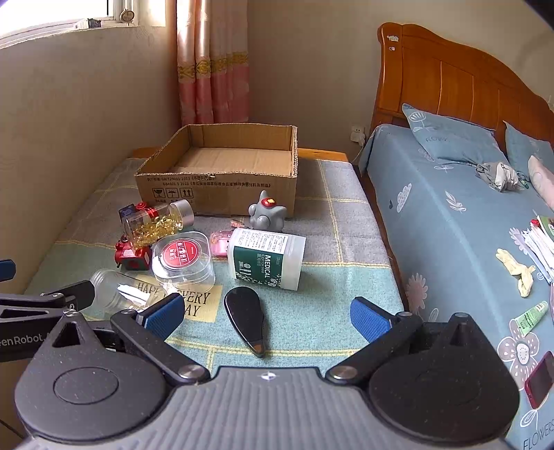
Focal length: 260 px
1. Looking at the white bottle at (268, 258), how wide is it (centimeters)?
around 8.1 centimeters
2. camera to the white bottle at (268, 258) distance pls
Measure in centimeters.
around 27.1 centimeters
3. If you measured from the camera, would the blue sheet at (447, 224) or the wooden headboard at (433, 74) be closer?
the blue sheet
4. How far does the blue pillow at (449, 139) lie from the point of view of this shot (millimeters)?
around 940 millimeters
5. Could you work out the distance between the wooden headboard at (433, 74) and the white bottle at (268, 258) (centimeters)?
around 146.6 centimeters
